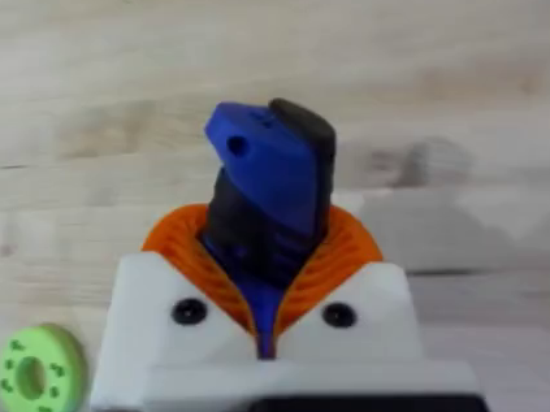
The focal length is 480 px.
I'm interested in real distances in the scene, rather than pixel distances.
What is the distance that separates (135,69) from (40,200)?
6.26 inches

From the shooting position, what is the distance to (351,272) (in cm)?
15.4

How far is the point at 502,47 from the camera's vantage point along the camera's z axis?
32.5cm

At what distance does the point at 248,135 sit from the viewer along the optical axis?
162mm

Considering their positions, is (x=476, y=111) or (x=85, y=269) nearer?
(x=476, y=111)

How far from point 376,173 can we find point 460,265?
0.278 feet

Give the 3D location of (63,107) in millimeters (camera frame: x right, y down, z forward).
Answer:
(-207, -96, 451)

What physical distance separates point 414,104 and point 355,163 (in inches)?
2.29

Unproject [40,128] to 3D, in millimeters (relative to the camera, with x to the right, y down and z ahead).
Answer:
(-232, -77, 459)

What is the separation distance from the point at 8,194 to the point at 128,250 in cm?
15.8

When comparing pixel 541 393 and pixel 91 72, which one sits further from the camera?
pixel 91 72

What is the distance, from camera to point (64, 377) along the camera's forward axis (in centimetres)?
40.8

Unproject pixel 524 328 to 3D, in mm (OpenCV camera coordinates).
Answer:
(158, 78, 313)

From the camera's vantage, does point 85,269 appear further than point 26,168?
No

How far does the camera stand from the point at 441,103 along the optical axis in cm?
33.6

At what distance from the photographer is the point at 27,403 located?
0.415 metres

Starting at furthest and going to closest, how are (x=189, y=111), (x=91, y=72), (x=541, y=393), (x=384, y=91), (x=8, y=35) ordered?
(x=8, y=35)
(x=91, y=72)
(x=189, y=111)
(x=384, y=91)
(x=541, y=393)

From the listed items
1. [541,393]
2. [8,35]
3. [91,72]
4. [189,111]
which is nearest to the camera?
[541,393]

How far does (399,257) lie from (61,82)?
1.164 feet

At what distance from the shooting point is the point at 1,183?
472 mm

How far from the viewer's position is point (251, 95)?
38.5 centimetres

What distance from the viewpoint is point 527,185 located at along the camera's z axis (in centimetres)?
31.6

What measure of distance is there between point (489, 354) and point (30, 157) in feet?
1.419
